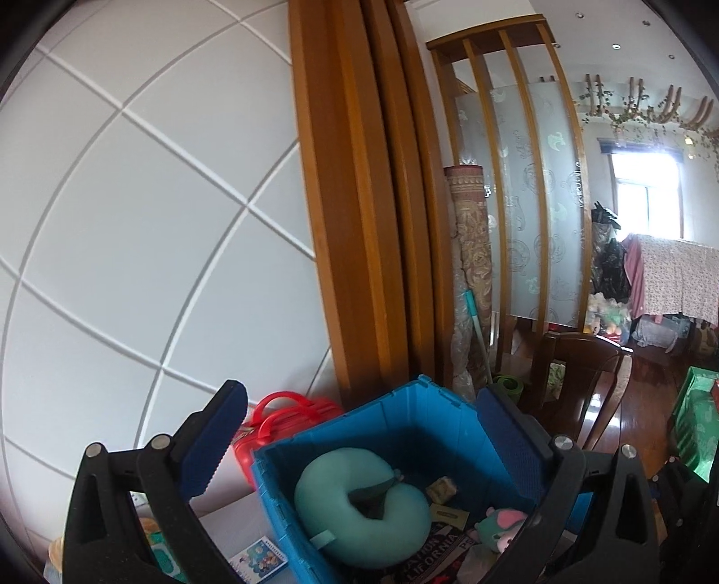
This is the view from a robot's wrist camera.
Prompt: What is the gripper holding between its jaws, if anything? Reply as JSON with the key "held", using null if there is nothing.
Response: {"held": null}

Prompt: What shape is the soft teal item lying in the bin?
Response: A U shape, like a horseshoe

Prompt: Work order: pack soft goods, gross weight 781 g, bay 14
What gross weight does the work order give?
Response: The work order gives a gross weight of 781 g.

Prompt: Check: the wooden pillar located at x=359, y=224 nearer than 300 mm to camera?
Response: no

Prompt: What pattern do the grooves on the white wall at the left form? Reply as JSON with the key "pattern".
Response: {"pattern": "diamond grid"}

